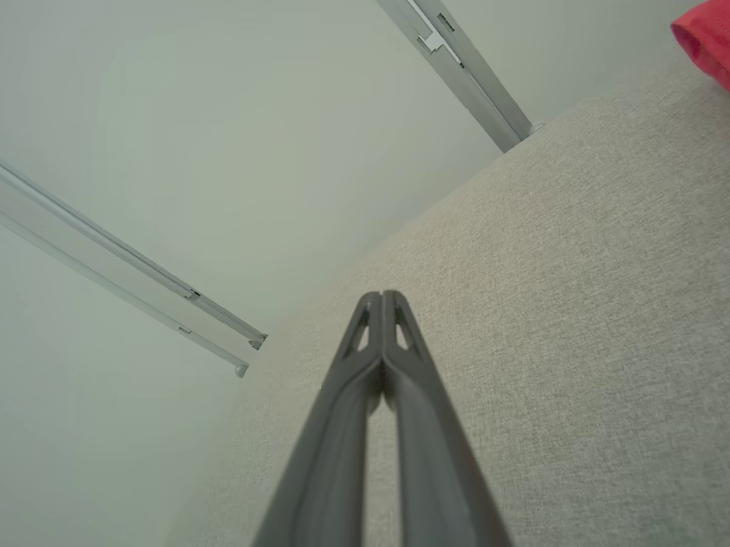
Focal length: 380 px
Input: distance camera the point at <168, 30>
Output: 28.5 inches
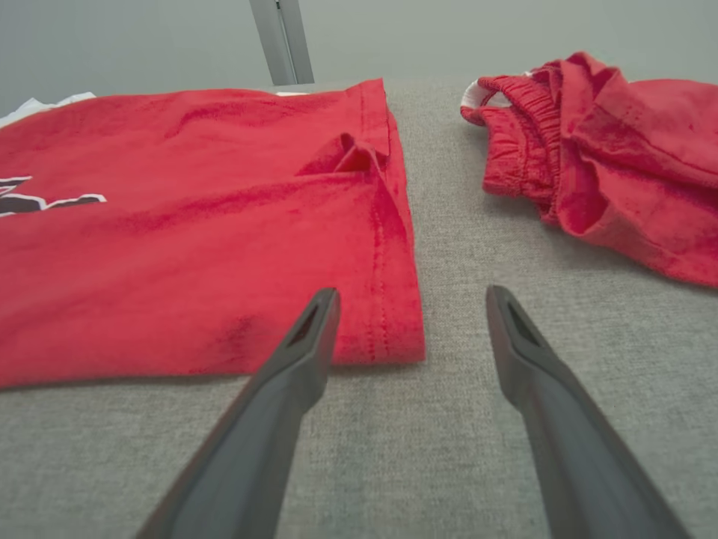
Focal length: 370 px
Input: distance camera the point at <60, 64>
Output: 25.8 inches
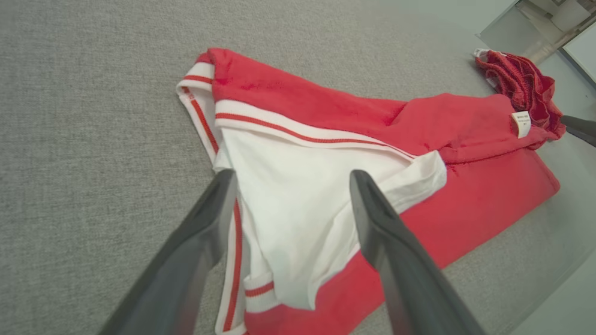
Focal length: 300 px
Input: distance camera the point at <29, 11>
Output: 6.6 inches
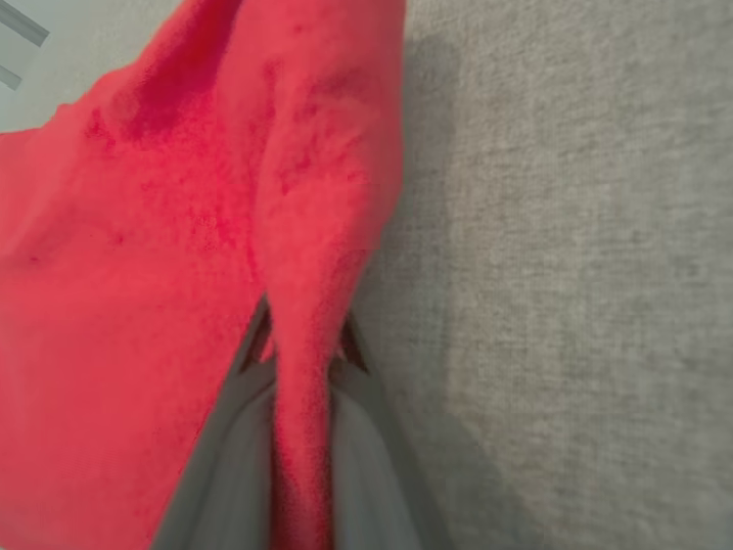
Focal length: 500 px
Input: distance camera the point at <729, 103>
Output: 3.9 inches
